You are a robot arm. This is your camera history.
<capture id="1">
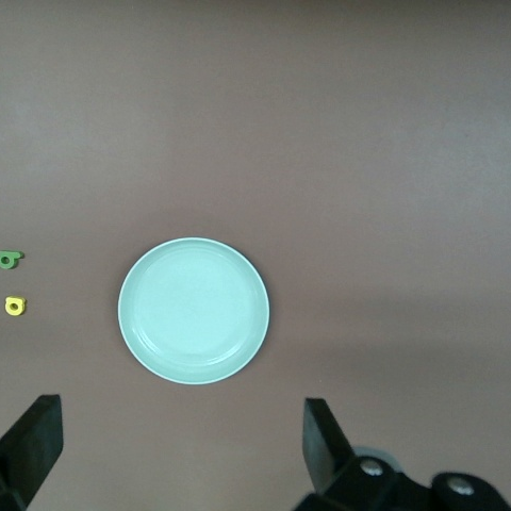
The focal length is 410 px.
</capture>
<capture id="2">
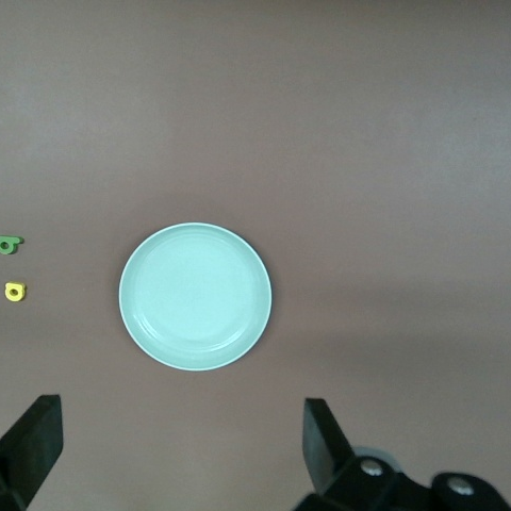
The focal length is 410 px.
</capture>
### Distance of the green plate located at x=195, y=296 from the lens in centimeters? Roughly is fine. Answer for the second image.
approx. 55 centimeters

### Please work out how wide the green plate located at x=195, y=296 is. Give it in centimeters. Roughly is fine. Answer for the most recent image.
approx. 20 centimeters

